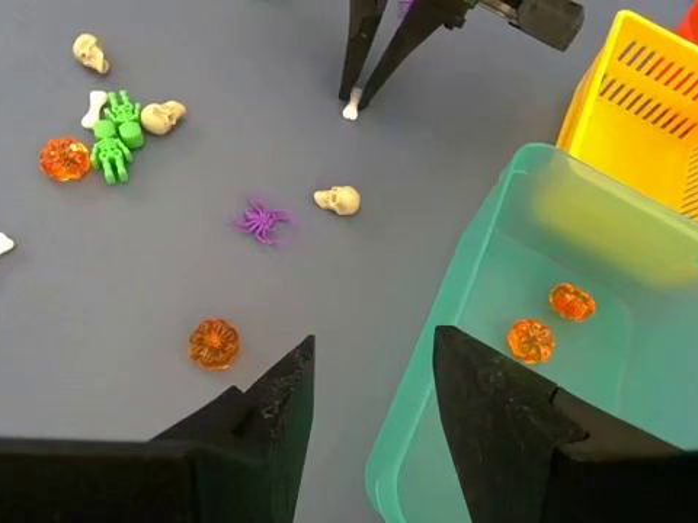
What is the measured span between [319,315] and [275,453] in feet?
0.572

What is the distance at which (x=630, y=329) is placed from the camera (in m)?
0.281

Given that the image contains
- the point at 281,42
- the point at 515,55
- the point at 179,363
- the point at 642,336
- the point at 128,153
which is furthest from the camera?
the point at 515,55

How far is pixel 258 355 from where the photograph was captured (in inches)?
8.79

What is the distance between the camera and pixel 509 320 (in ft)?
0.871

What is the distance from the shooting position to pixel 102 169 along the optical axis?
242 millimetres

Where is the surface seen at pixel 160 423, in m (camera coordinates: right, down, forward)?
(-0.083, 0.071, 0.200)

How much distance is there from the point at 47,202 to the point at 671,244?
0.317 m

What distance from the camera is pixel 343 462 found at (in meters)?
0.213

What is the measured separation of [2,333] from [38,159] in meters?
0.094

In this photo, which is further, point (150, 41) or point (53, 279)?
point (150, 41)

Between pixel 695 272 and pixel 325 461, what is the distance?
0.694ft

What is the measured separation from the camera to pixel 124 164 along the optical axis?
23.7 centimetres

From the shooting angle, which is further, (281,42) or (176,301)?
(281,42)

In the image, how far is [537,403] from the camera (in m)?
0.069

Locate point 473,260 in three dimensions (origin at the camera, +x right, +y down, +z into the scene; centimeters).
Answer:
(5.3, 0.0, 20.6)

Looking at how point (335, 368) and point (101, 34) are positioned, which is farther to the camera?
point (101, 34)

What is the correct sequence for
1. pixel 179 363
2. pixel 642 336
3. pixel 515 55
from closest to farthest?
pixel 179 363 → pixel 642 336 → pixel 515 55

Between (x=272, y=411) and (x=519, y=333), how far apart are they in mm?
215

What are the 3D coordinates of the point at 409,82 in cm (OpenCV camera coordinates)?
(4.0, -12.2, 32.4)

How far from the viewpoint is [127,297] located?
218 millimetres

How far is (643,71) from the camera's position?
333 millimetres

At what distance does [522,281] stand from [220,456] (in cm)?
26.0
